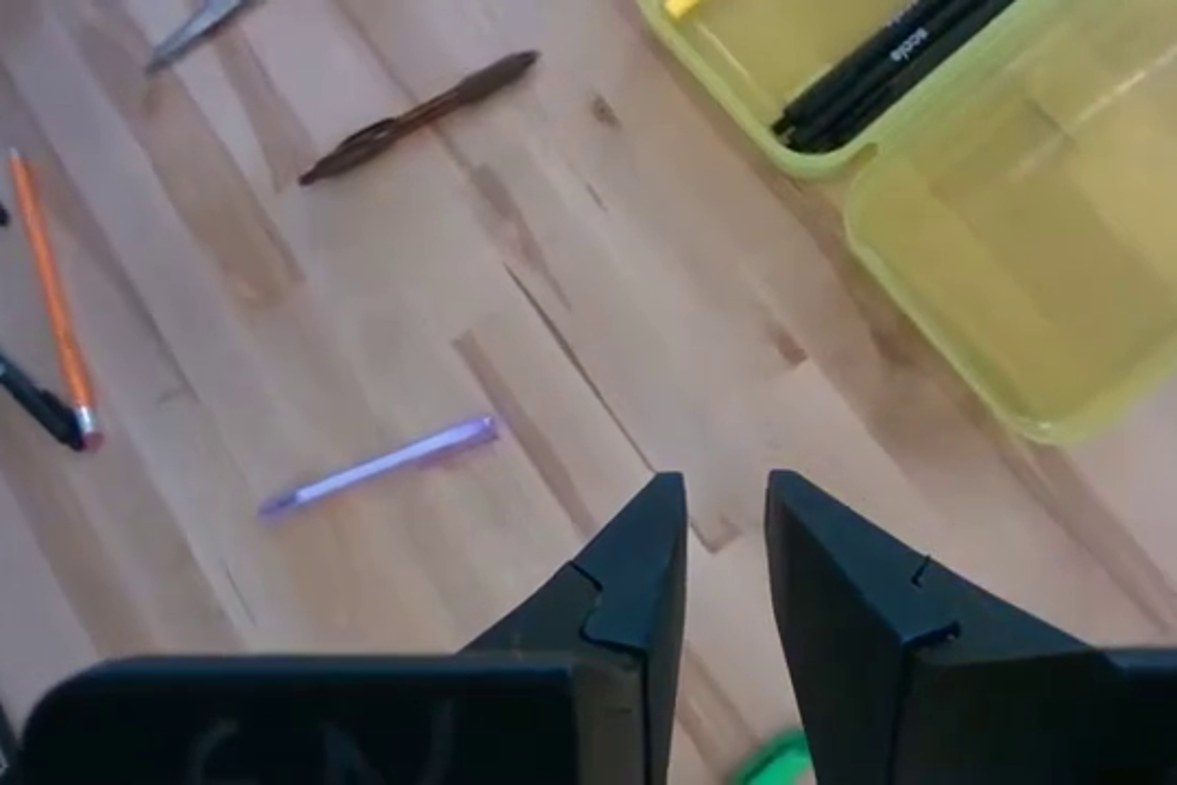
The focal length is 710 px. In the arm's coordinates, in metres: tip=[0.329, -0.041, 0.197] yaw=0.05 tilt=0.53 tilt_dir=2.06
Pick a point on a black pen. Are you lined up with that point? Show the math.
Black pen: pixel (49, 411)
Spot straight below the gripper: (810, 484)
Gap right in the picture ≈ -0.404 m
Gap up in the picture ≈ 0.035 m
Picture right, in the arm's axes = (cos(yaw), sin(yaw)) = (cos(0.05), sin(0.05)) = (0.999, 0.050)
Picture up, in the arm's axes = (-sin(yaw), cos(yaw)) = (-0.050, 0.999)
Move = gap right × picture right + gap up × picture up = -0.404 × (0.999, 0.050) + 0.035 × (-0.050, 0.999) = (-0.405, 0.015) m
Target = tip + move = (0.329, -0.041) + (-0.405, 0.015) = (-0.076, -0.026) m
Length of the move = √((-0.405)² + 0.015²) = 0.405 m
Lined up (within 0.02 m)? 0.405 ≥ 0.02, so no
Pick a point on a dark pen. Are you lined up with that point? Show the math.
Dark pen: pixel (367, 142)
Spot straight below the gripper: (810, 484)
Gap right in the picture ≈ -0.220 m
Gap up in the picture ≈ 0.172 m
Picture right, in the arm's axes = (cos(yaw), sin(yaw)) = (cos(0.05), sin(0.05)) = (0.999, 0.050)
Picture up, in the arm's axes = (-sin(yaw), cos(yaw)) = (-0.050, 0.999)
Move = gap right × picture right + gap up × picture up = -0.220 × (0.999, 0.050) + 0.172 × (-0.050, 0.999) = (-0.228, 0.161) m
Target = tip + move = (0.329, -0.041) + (-0.228, 0.161) = (0.101, 0.120) m
Length of the move = √((-0.228)² + 0.161²) = 0.279 m
Lined up (within 0.02 m)? 0.279 ≥ 0.02, so no
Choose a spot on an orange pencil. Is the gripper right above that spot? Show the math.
Orange pencil: pixel (73, 360)
Spot straight below the gripper: (810, 484)
Gap right in the picture ≈ -0.395 m
Gap up in the picture ≈ 0.063 m
Picture right, in the arm's axes = (cos(yaw), sin(yaw)) = (cos(0.05), sin(0.05)) = (0.999, 0.050)
Picture up, in the arm's axes = (-sin(yaw), cos(yaw)) = (-0.050, 0.999)
Move = gap right × picture right + gap up × picture up = -0.395 × (0.999, 0.050) + 0.063 × (-0.050, 0.999) = (-0.398, 0.043) m
Target = tip + move = (0.329, -0.041) + (-0.398, 0.043) = (-0.069, 0.002) m
Length of the move = √((-0.398)² + 0.043²) = 0.400 m
Lined up (within 0.02 m)? 0.400 ≥ 0.02, so no
